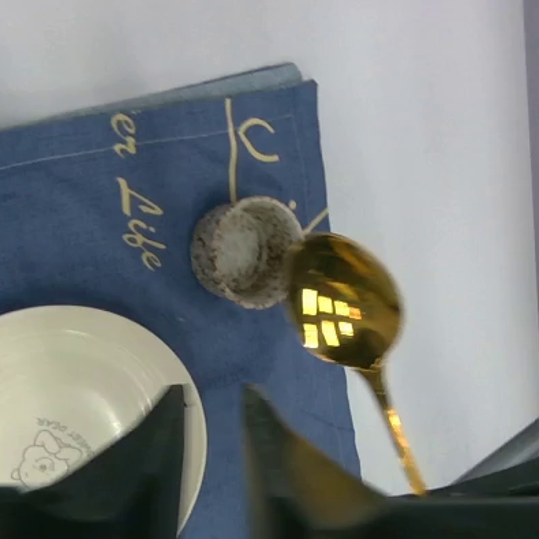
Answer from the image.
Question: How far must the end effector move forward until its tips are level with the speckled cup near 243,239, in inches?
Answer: around 8.2in

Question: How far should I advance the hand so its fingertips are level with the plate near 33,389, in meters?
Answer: around 0.096m

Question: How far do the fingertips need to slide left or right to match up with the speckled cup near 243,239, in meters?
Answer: right by 0.021m

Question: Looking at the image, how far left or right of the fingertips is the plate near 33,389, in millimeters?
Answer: left by 107mm

